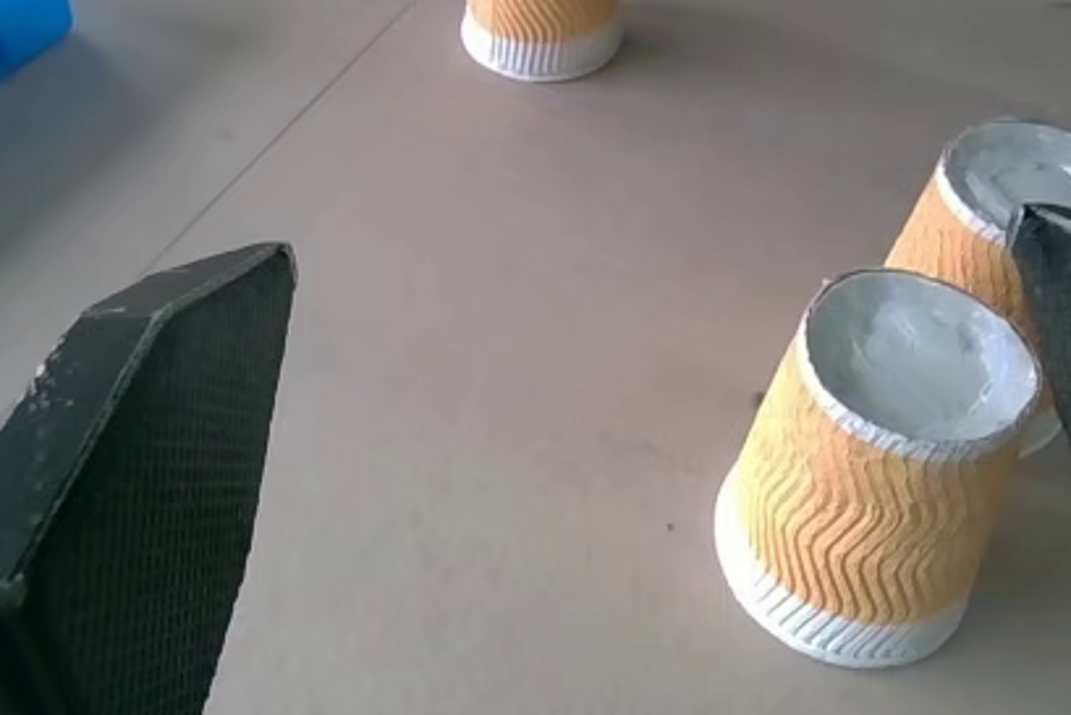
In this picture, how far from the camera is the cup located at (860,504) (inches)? ~9.0 inches.
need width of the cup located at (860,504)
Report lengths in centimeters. ~5.7 centimeters.
